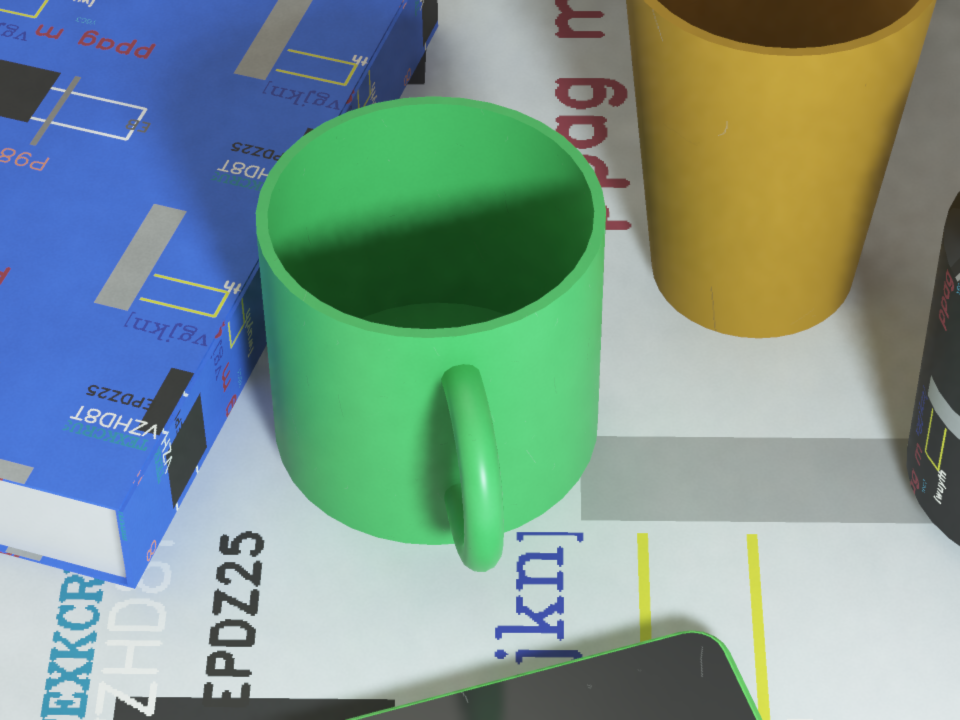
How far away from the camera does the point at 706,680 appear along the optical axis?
0.66 m

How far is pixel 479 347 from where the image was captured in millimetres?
648

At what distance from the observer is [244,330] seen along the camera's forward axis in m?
0.73

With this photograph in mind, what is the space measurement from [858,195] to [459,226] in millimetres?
110

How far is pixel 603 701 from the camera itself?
2.149 ft

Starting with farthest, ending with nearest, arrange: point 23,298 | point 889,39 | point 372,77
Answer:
point 372,77
point 23,298
point 889,39

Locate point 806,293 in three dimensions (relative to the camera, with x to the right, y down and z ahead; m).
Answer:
(0.091, -0.019, 0.739)

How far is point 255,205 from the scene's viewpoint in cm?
74.4

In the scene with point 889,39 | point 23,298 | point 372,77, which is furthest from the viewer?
point 372,77

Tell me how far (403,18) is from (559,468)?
17.6cm

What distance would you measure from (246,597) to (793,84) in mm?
193

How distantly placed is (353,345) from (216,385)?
0.08 metres

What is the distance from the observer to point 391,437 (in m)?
0.67

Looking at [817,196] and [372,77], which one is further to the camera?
[372,77]

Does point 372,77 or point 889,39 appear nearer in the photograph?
point 889,39

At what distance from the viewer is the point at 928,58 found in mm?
835

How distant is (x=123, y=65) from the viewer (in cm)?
78.6

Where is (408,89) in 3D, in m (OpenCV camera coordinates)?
(-0.022, -0.084, 0.826)

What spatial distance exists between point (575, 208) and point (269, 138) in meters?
0.11

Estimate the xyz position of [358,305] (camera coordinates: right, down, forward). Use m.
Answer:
(-0.034, -0.015, 0.748)

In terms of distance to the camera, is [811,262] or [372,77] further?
[372,77]

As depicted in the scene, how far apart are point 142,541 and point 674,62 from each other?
0.607ft

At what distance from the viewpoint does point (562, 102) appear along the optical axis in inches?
32.35
